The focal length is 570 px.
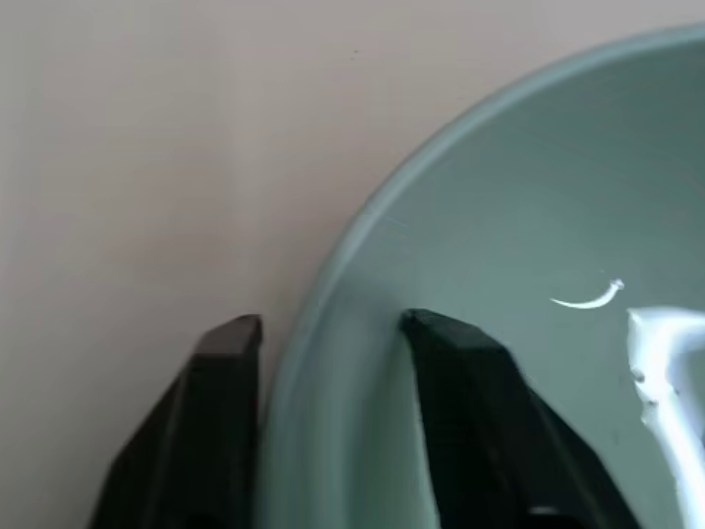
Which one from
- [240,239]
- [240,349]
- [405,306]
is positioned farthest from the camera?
[240,239]

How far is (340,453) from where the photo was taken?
8.5cm

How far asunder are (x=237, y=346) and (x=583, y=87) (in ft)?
0.198

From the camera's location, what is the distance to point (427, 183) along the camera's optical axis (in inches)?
3.23

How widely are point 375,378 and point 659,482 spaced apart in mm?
62

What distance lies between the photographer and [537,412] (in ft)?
0.223

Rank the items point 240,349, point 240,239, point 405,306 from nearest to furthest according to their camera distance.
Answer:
point 240,349
point 405,306
point 240,239

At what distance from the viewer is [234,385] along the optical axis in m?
0.068

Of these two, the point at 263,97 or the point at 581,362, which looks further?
the point at 263,97

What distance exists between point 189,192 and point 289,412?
0.241 feet

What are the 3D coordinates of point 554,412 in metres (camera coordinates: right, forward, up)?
(0.024, 0.069, -0.018)

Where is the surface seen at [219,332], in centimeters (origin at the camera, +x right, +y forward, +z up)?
(-1.8, 7.7, -0.9)

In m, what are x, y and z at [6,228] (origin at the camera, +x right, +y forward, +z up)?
(-0.081, 0.127, 0.008)

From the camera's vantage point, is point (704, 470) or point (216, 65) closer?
point (704, 470)

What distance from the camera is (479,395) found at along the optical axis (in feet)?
0.226

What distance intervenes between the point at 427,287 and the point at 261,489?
41mm

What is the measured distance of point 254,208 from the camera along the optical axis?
0.431ft

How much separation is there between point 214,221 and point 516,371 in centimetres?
8.1

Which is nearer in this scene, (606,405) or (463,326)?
(463,326)

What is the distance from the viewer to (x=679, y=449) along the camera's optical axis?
0.359 ft

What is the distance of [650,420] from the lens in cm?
11.1

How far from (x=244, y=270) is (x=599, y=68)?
0.077 metres

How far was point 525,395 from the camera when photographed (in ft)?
0.228
